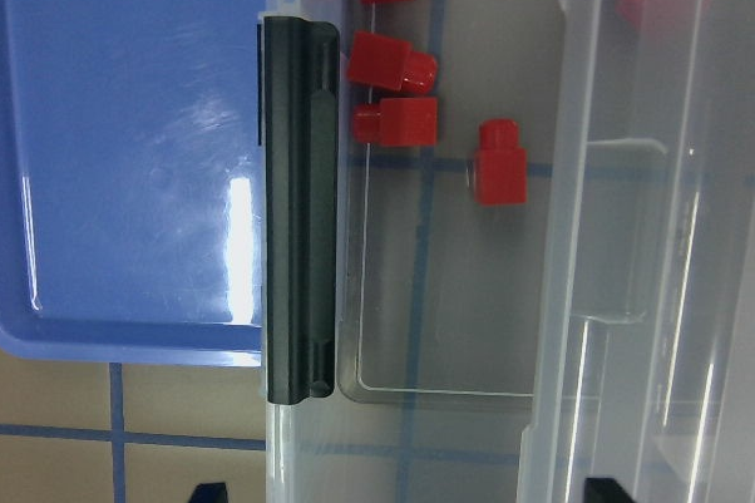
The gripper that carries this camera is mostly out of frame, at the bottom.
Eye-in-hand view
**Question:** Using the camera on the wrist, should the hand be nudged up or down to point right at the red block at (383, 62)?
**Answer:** up

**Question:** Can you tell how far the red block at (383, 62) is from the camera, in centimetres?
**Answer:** ~38 centimeters

